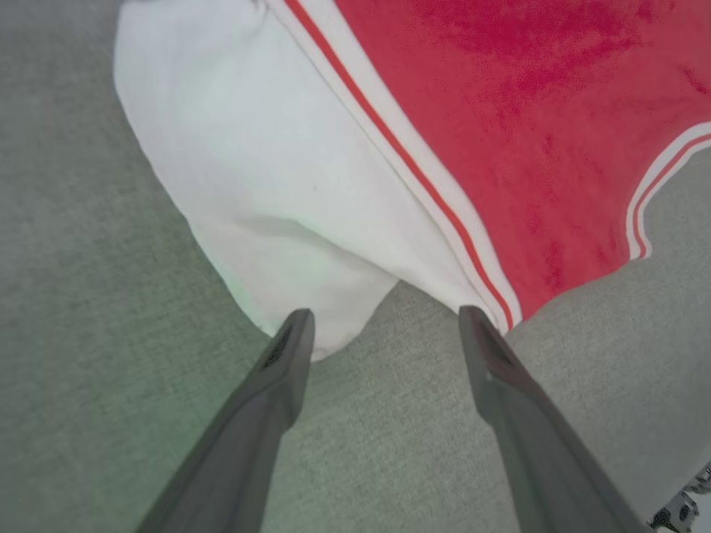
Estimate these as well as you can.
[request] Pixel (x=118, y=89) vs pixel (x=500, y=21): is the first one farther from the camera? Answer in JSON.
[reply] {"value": false}
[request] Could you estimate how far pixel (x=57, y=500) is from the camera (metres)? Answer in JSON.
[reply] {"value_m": 0.114}
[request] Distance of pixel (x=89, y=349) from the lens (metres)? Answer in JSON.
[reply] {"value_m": 0.119}
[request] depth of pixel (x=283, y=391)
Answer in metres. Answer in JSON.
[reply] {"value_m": 0.079}
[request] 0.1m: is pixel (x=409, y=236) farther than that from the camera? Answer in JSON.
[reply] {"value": true}
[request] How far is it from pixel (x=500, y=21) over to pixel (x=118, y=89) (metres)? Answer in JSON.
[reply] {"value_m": 0.158}
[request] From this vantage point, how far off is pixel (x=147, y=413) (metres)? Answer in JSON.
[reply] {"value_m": 0.121}
